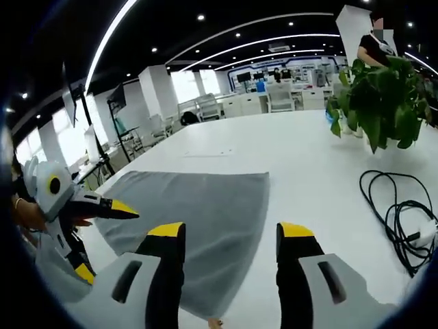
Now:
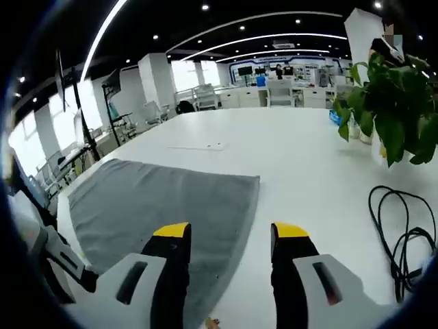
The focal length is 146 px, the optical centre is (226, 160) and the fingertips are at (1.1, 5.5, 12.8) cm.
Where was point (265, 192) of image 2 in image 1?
[274, 185]
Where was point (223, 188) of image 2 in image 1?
[238, 186]
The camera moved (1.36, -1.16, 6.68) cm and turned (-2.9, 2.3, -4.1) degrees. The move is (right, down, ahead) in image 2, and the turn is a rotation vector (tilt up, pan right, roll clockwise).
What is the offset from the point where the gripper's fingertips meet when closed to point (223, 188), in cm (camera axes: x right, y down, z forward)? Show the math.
Match in image 1: (238, 186)
Lens distortion: small
Without the rotation = (238, 186) rotated by (2.9, -2.3, 4.1) degrees = (230, 179)
Shift in y = 179 - 188 = -9 px, too small to triangulate
Depth ≈ 29.2 cm
Right of the camera ≈ -0.7 cm
Down from the camera ≈ 5.8 cm
From the fingertips = (right, down, depth) - fingertips = (-0.7, 5.8, 29.2) - (1.1, 5.5, 12.8) = (-1.8, 0.3, 16.4) cm
If I closed now, would that point be between the fingertips? no
